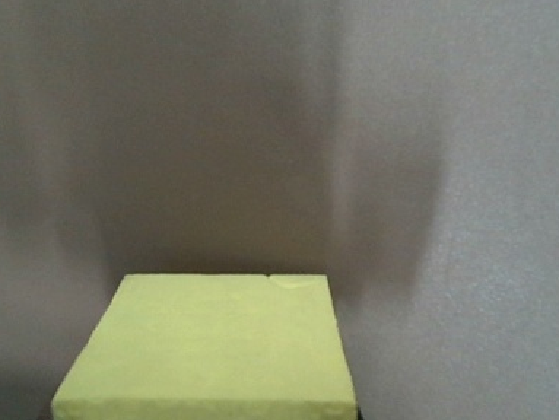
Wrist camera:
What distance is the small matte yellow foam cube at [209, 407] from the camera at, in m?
0.105
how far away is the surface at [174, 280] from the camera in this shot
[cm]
16.1
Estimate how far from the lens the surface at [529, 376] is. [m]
0.169
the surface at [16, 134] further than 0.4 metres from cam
no
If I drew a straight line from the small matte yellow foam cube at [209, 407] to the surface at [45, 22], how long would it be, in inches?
4.6
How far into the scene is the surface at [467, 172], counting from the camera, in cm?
15.5
